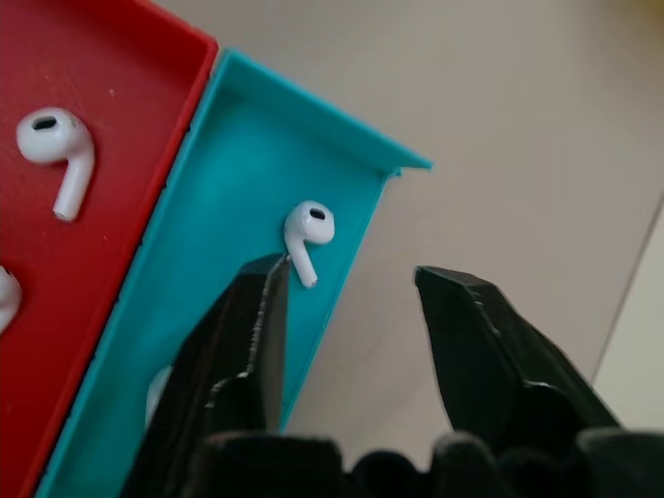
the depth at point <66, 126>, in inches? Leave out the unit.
4.6

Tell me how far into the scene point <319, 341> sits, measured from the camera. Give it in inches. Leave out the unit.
6.2

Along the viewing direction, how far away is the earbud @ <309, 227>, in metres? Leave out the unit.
0.142

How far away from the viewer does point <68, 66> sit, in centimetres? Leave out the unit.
12.2

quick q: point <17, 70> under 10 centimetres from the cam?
Nope

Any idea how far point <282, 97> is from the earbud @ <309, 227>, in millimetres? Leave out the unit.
43

